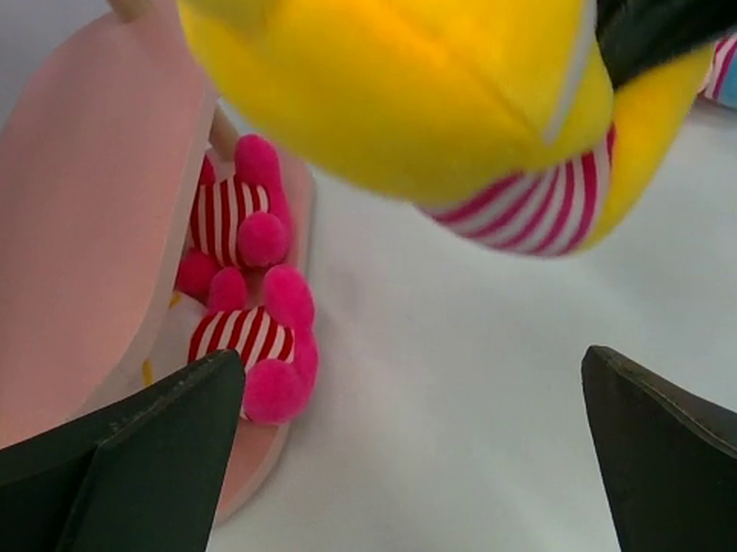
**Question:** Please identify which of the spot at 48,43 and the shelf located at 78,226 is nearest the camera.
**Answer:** Should be the shelf located at 78,226.

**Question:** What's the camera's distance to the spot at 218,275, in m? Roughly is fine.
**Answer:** Depth: 0.46 metres.

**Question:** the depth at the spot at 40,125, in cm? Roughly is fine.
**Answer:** 45 centimetres or so.

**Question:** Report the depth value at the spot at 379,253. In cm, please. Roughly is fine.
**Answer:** About 53 centimetres from the camera.

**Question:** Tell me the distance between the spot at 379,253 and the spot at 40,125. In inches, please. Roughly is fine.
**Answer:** About 11 inches, straight-line.

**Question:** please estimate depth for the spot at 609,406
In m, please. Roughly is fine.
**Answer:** Close to 0.13 metres.

